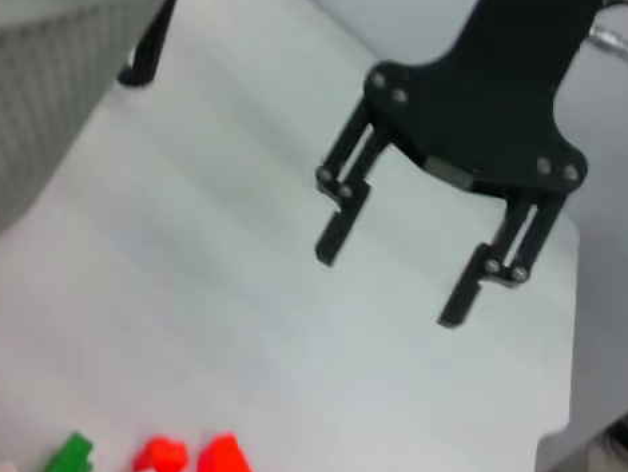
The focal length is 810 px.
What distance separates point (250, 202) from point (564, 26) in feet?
0.82

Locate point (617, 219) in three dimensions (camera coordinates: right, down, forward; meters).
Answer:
(0.335, -0.018, 0.904)

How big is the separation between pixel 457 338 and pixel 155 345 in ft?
0.82

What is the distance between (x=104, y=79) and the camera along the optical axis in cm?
32.9

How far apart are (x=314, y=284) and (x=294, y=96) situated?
246 mm

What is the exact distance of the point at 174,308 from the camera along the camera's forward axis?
407 millimetres

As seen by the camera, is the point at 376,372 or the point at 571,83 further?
the point at 571,83

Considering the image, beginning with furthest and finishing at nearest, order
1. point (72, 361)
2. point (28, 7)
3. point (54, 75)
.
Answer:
point (72, 361), point (54, 75), point (28, 7)

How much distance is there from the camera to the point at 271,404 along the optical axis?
39.8 cm

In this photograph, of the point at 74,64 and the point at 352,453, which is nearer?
the point at 74,64

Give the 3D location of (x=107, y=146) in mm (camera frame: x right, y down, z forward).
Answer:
(-121, -52, 477)

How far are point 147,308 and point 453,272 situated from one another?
0.30 meters

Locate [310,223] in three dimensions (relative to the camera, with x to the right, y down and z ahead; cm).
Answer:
(-0.2, -0.8, 55.1)

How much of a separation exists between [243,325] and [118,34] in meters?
0.18

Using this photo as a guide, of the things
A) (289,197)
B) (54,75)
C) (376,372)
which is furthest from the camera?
(289,197)

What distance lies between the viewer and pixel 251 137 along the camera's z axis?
59.3 cm

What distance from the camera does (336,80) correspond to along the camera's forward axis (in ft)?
2.58

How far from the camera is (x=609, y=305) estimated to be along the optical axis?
0.94 meters

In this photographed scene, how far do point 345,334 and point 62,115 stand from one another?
22.7 cm

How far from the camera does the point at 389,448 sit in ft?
1.41

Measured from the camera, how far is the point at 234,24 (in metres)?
0.73

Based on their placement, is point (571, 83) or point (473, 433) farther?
point (571, 83)

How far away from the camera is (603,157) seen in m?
0.88
